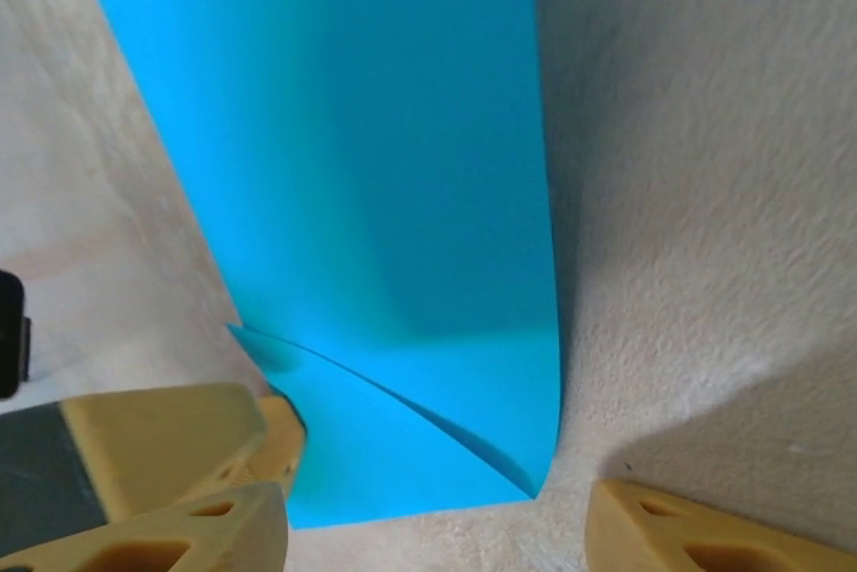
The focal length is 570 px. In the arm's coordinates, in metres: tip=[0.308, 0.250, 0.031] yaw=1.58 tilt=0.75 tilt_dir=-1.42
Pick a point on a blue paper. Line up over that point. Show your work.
Blue paper: at (346, 112)
Where the gripper would land: (503, 448)
Offset right in the picture: about -0.030 m
Offset up in the picture: about 0.057 m
Picture right, in the arm's axes = (cos(yaw), sin(yaw)) = (cos(1.58), sin(1.58)) = (-0.009, 1.000)
Picture up, in the arm's axes = (-sin(yaw), cos(yaw)) = (-1.000, -0.009)
Move = offset right * picture right + offset up * picture up = -0.030 * (-0.009, 1.000) + 0.057 * (-1.000, -0.009) = (-0.057, -0.031) m
Goal = tip + move = (0.308, 0.250) + (-0.057, -0.031) = (0.251, 0.219) m
Distance to move = sqrt((-0.057)^2 + (-0.031)^2) = 0.065 m
Lined up before the move (within 0.02 m)? 0.065 >= 0.02, so no
